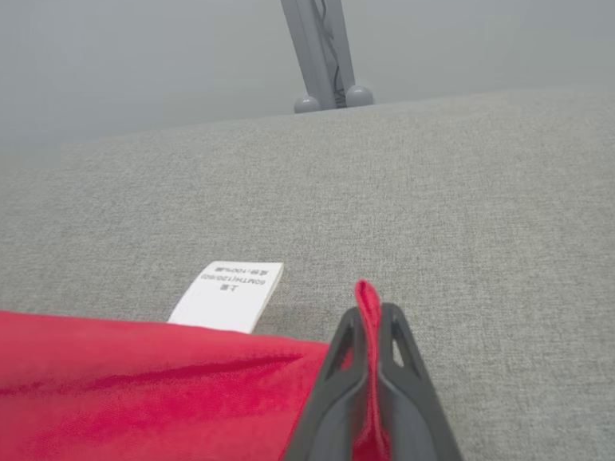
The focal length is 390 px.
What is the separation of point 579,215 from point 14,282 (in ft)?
0.947

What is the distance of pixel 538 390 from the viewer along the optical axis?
0.117 meters

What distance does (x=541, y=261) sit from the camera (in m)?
0.153

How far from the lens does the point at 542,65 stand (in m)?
0.510

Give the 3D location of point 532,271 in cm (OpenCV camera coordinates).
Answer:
(9.2, 1.6, 15.1)

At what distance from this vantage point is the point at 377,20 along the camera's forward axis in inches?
20.83

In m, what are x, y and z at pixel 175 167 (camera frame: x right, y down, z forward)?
(-0.087, -0.041, 0.287)

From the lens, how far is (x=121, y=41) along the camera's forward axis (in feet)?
1.954

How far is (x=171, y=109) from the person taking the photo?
0.653 m

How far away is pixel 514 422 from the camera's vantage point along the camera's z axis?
11.2 cm

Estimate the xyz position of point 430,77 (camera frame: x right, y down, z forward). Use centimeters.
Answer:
(17.2, -21.3, 56.1)

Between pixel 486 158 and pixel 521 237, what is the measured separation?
65 millimetres

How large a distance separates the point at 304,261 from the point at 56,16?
588 millimetres

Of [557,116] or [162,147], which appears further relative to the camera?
[162,147]

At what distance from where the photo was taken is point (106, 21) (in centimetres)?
58.1

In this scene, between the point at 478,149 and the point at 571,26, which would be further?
the point at 571,26

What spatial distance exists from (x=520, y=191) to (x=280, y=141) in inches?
6.39

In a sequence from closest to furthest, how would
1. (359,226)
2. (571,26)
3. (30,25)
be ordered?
(359,226) < (571,26) < (30,25)

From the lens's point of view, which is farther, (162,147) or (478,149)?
(162,147)

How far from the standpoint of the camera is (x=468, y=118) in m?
0.255

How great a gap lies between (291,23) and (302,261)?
0.450 meters

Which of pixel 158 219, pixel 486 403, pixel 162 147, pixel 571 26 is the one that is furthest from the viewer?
pixel 571 26

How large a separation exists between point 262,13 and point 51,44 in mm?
300
